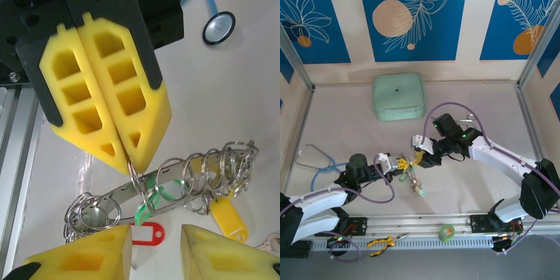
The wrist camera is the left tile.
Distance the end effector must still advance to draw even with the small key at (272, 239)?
3.9 inches forward.
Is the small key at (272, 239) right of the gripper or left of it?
Easy: right.
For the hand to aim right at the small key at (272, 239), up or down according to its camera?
Shift down, then it points at the small key at (272, 239).
